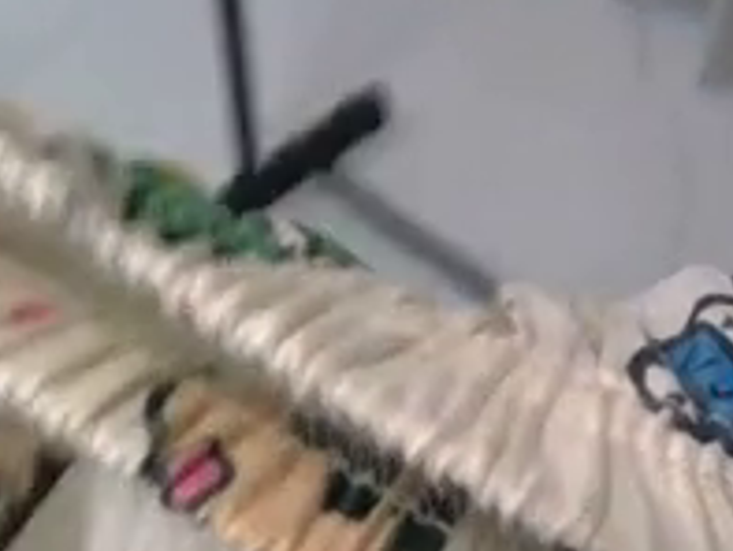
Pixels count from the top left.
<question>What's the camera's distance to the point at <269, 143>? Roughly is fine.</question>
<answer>1.4 m</answer>
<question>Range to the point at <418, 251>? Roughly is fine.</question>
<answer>1.3 m</answer>
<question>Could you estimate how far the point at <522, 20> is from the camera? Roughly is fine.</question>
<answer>1.6 m</answer>
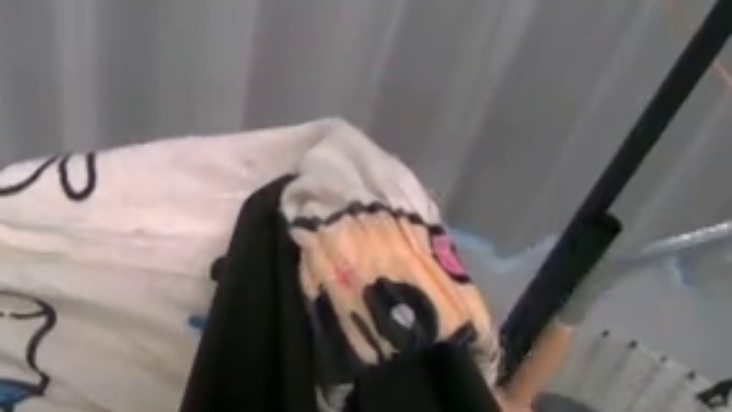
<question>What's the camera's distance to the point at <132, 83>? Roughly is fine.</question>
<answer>1.3 m</answer>
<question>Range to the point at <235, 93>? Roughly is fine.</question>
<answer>1.3 m</answer>
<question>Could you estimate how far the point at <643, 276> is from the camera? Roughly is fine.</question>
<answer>1.8 m</answer>
